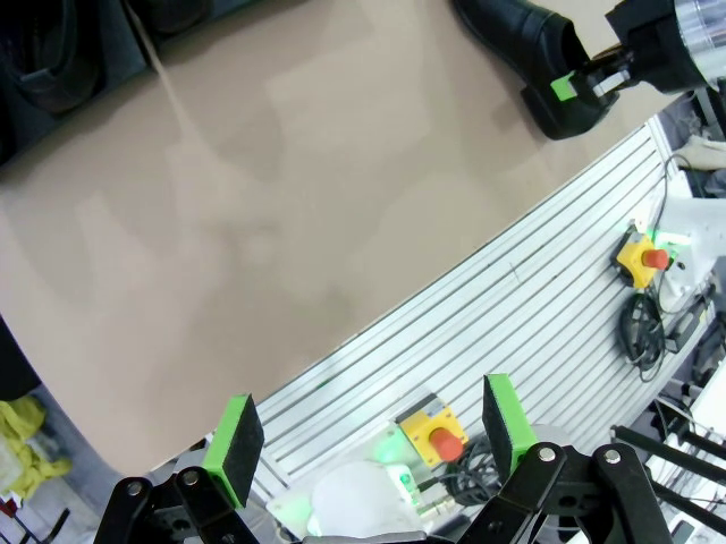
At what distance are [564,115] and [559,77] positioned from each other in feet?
0.162

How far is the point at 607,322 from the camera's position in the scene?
700mm

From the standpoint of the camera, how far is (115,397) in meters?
0.370

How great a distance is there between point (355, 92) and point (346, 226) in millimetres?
143

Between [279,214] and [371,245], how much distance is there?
9.9 cm

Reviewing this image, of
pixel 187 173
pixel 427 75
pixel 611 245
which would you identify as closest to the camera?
pixel 187 173

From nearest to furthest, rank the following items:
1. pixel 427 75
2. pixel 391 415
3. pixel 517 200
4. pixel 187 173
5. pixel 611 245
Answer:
1. pixel 187 173
2. pixel 427 75
3. pixel 517 200
4. pixel 391 415
5. pixel 611 245

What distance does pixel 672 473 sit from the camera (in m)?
0.695

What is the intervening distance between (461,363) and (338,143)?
0.389 metres

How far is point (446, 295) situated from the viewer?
1.982 feet

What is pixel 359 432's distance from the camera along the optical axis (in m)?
0.592

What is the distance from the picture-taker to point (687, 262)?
0.656m

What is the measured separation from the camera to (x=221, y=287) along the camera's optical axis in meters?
0.390

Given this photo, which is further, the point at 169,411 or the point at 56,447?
the point at 56,447

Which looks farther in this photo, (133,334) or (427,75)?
(427,75)

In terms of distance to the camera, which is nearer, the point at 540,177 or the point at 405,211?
the point at 405,211

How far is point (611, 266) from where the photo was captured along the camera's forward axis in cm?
68.9

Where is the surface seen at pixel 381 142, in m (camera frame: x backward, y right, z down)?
(-0.416, 0.014, -0.143)

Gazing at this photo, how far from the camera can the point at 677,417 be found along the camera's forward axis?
702 millimetres

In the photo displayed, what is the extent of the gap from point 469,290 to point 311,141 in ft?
1.115

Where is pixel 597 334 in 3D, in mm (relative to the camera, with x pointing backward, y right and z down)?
(-696, 434, 107)

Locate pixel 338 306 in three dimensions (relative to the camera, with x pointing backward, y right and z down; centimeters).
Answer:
(-42.2, -3.1, 2.9)

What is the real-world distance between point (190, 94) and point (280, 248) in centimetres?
18.6
